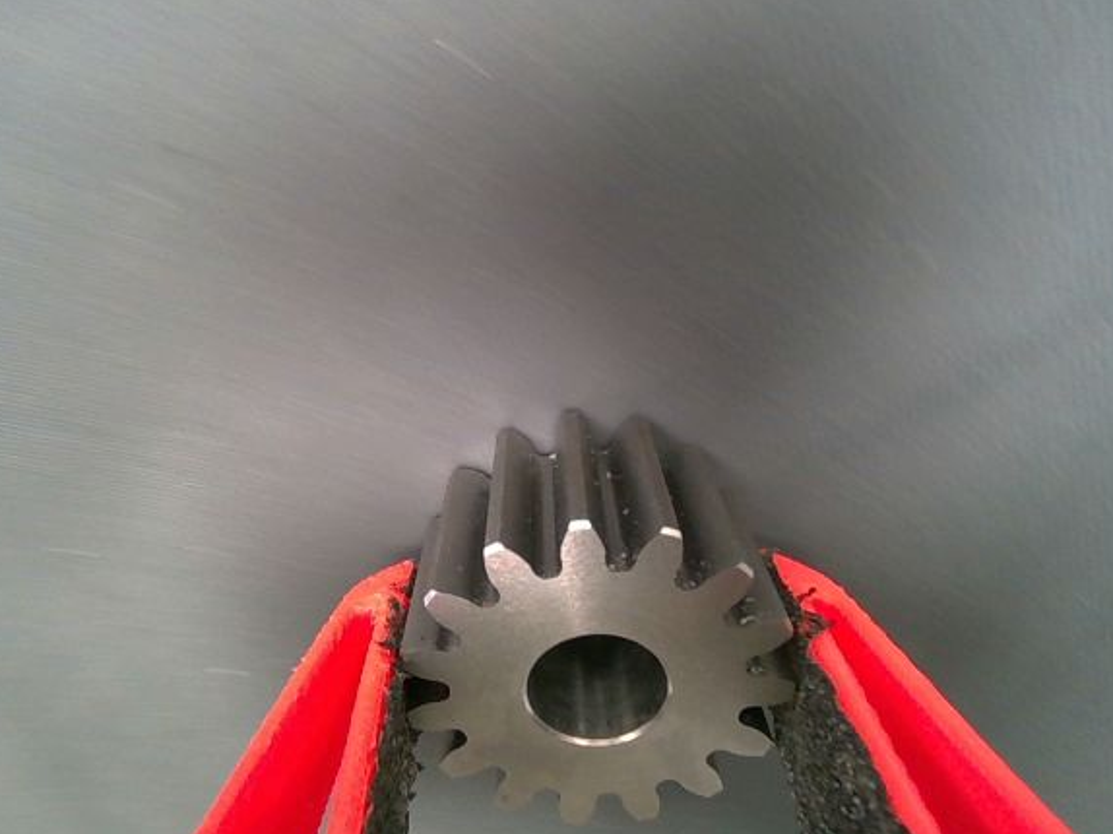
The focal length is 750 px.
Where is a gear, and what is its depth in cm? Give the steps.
Pixel: (598, 619)
Opposite edges: (409, 623), (784, 610)
Apparent size = √((784 − 409)² + (623 − 610)²) = 375 px
Real size ≈ 3.9 cm
Distance from the camera = focal length × real size / apparent size = 750 × 3.9 / 375 = 7.8 cm
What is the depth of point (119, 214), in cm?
8.3
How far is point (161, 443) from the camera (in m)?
0.094
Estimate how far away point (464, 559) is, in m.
0.079
